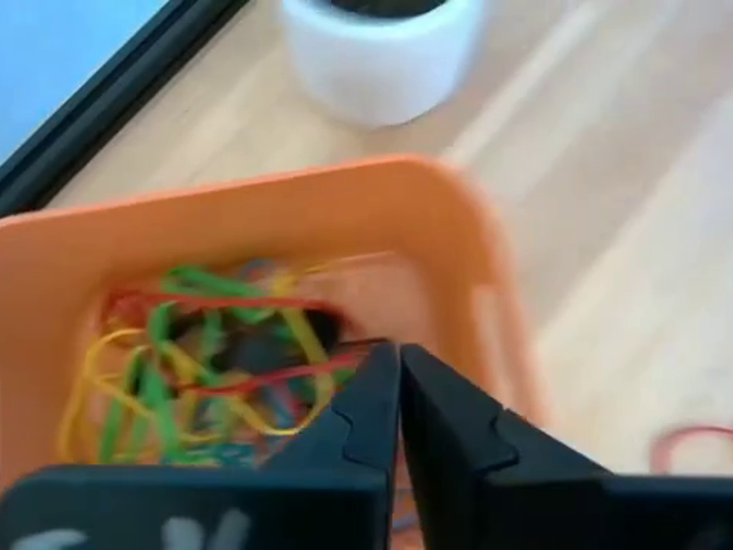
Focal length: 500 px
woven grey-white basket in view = NO
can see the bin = YES
